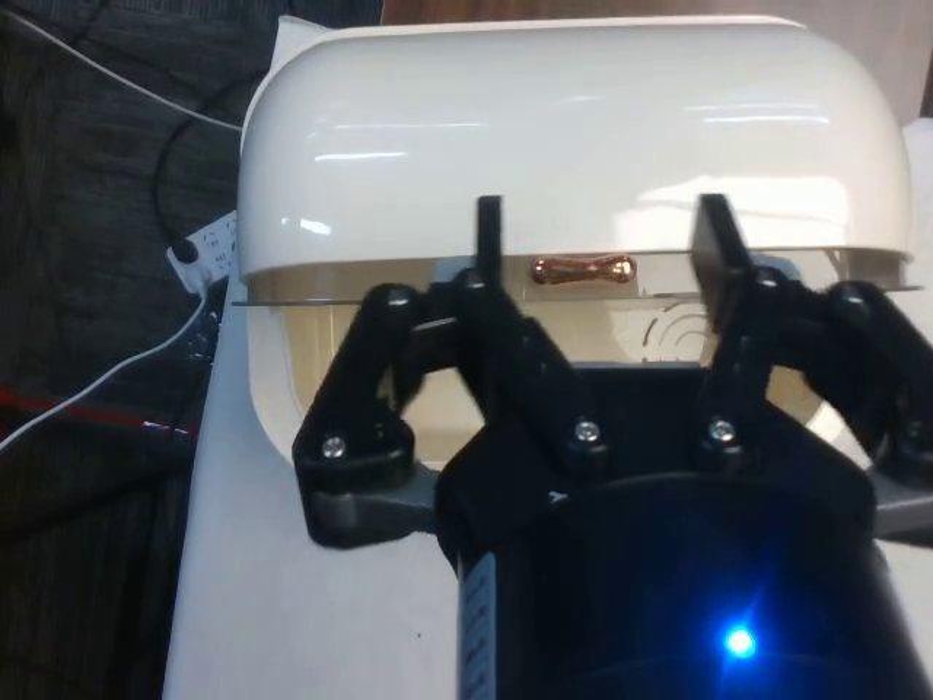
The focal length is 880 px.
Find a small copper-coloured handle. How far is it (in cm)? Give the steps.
Position in the image: (617, 269)
Opposite edges: (531, 269), (636, 269)
Size in the image = 636 - 531 = 105 px
True size ≈ 4.4 cm
Depth = focal length × true size / size in the image = 880 × 4.4 / 105 = 36.9 cm
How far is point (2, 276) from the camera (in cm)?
150.5
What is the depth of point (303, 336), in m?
0.538
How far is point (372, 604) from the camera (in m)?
0.654
